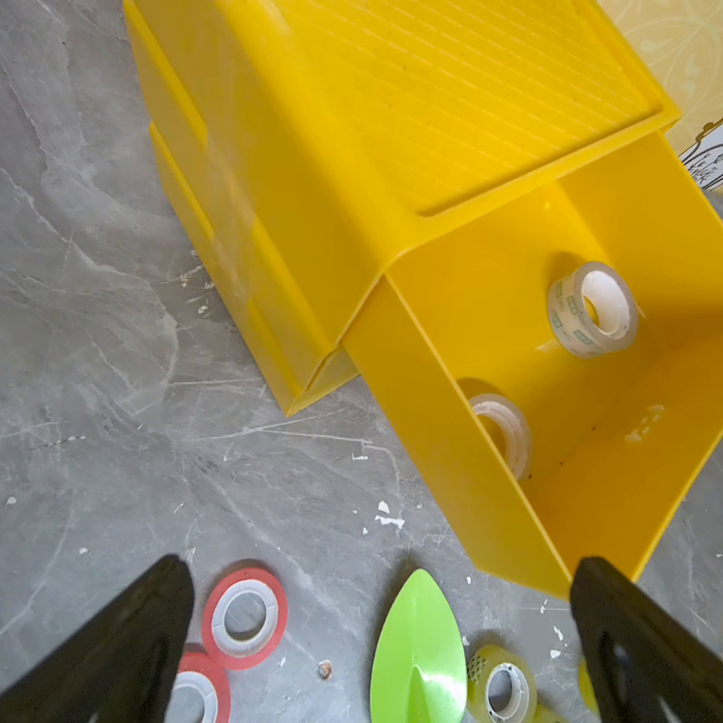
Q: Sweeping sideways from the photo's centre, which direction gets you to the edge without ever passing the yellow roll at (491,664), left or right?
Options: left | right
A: left
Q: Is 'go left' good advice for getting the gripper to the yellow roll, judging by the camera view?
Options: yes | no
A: no
